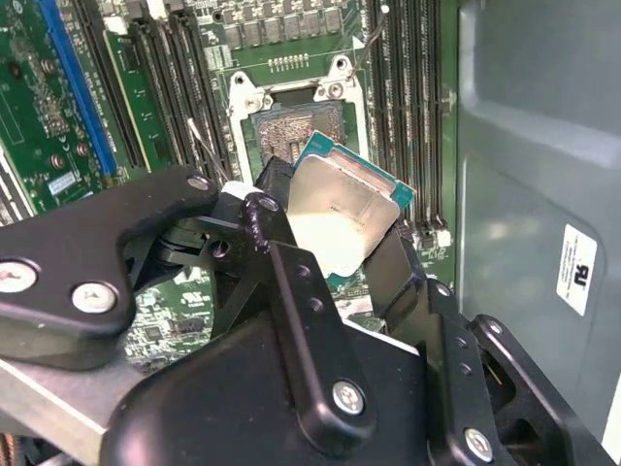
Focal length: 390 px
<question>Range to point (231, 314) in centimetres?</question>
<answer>9.8</answer>
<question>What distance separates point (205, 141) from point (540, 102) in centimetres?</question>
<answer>16.9</answer>
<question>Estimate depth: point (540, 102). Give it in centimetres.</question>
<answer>14.8</answer>
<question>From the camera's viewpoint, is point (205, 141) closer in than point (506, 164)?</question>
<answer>no</answer>
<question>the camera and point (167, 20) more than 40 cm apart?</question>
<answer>no</answer>
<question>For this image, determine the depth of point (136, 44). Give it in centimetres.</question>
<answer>19.9</answer>
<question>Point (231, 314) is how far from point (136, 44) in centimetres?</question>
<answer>17.1</answer>
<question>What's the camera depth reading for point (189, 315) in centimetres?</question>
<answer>27.9</answer>
